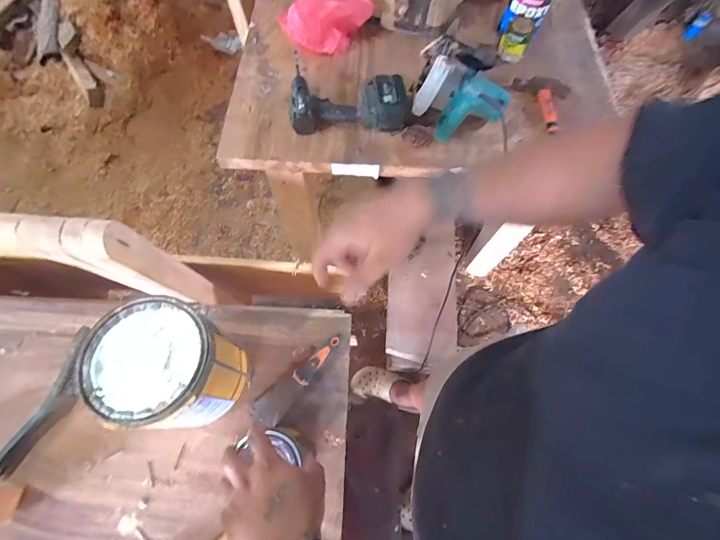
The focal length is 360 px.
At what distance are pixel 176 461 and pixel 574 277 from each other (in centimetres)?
157.5

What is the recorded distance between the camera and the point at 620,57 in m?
2.165

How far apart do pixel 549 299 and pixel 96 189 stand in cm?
216.1

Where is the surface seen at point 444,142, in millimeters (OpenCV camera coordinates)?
(203, -303, 862)

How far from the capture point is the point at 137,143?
6.149ft

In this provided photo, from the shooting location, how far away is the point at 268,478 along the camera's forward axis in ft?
1.285

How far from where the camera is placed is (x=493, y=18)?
1.094m

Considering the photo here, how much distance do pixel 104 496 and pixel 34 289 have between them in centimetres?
64.1

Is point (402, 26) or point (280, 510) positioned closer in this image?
point (280, 510)

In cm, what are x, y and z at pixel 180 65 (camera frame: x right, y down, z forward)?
(-102.4, -116.6, 206.9)

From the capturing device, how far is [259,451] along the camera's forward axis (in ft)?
1.386

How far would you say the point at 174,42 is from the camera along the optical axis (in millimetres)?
2160

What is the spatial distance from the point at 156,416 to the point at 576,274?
1.632 m

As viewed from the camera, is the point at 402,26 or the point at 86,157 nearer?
the point at 402,26

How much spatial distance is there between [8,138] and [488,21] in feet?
7.485

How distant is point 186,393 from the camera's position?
44.2 cm

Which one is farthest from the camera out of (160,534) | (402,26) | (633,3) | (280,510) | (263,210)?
(633,3)

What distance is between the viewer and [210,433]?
609 mm

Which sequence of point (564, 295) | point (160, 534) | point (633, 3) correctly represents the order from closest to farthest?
point (160, 534) < point (564, 295) < point (633, 3)

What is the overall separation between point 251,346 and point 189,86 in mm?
1944

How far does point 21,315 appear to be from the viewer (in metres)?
0.688

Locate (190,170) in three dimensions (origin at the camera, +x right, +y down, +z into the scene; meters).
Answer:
(-0.855, -0.500, 1.833)

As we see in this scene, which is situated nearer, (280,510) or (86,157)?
(280,510)
